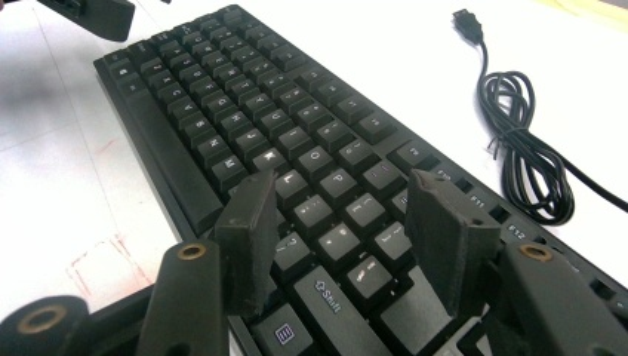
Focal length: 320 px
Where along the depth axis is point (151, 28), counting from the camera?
11.8 inches.
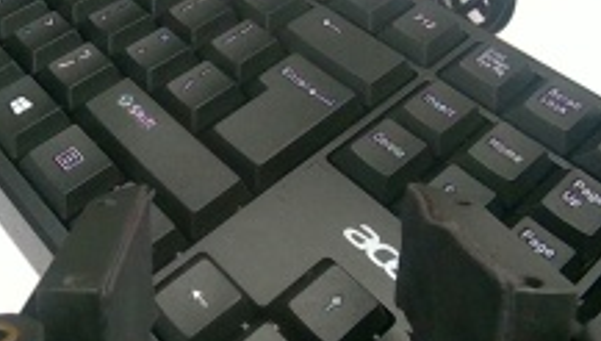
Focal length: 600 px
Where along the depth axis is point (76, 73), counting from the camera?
6.1 inches.
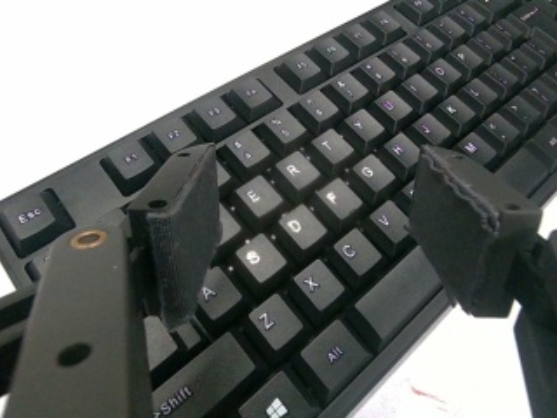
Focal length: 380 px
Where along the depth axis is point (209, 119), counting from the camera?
5.9 inches.
